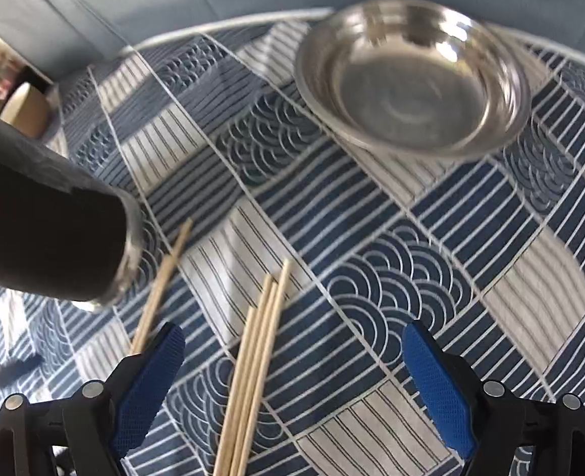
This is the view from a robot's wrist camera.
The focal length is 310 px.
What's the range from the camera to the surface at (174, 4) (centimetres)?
25.6 centimetres
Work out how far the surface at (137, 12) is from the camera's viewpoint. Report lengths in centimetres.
26.4 centimetres
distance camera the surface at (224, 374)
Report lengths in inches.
7.4 inches
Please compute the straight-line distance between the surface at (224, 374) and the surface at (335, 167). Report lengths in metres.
0.159 metres
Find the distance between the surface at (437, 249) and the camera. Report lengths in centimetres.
18.0 centimetres
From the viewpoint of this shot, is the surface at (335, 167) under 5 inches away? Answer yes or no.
no
